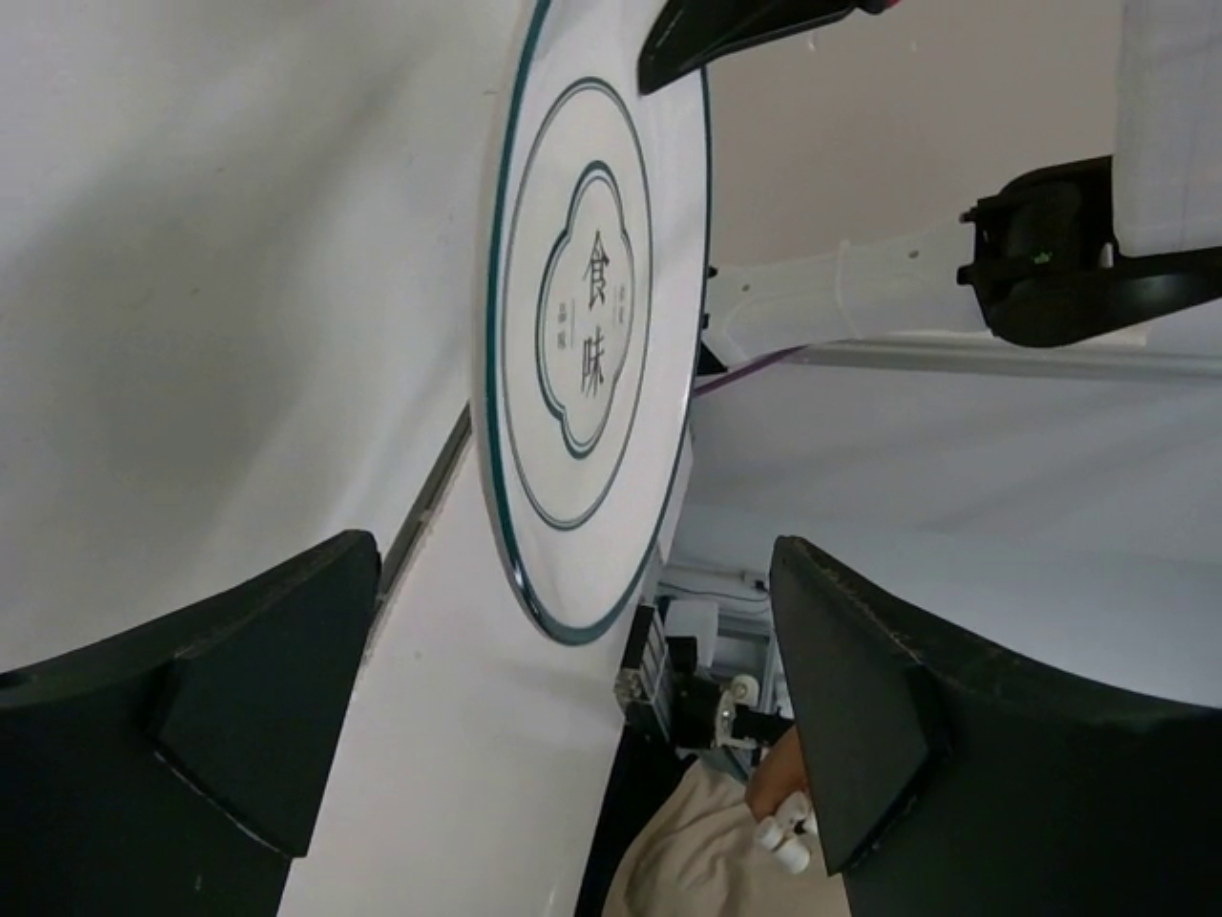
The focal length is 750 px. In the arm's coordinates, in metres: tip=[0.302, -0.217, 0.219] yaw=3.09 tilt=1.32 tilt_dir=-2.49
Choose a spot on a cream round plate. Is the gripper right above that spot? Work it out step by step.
Cream round plate: pixel (592, 304)
Spot straight below the gripper: (518, 544)
Offset right in the picture ≈ 0.061 m
Offset up in the picture ≈ 0.048 m
Picture right, in the arm's axes = (cos(yaw), sin(yaw)) = (cos(3.09), sin(3.09)) = (-0.999, 0.052)
Picture up, in the arm's axes = (-sin(yaw), cos(yaw)) = (-0.052, -0.999)
Move = offset right × picture right + offset up × picture up = 0.061 × (-0.999, 0.052) + 0.048 × (-0.052, -0.999) = (-0.063, -0.045) m
Goal = tip + move = (0.302, -0.217) + (-0.063, -0.045) = (0.239, -0.262) m
Distance to move = √((-0.063)² + (-0.045)²) = 0.077 m
Lined up (within 0.02 m)? 0.077 ≥ 0.02, so no
